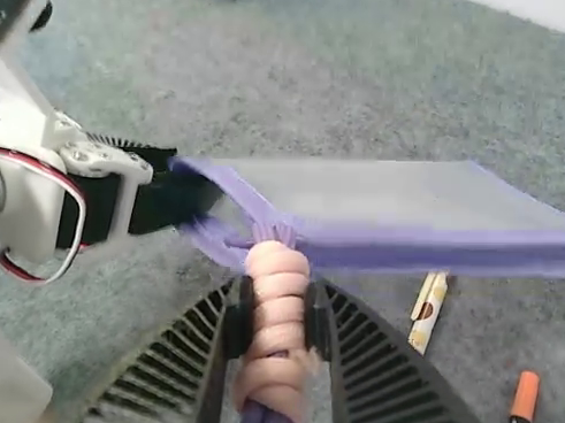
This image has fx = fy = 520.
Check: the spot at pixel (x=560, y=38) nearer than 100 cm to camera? yep
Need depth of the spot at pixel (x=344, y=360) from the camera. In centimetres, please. approx. 9.9 cm
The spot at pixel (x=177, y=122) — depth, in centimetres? approx. 43.2 cm
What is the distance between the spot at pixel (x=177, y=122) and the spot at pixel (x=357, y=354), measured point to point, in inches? approx. 14.2 in
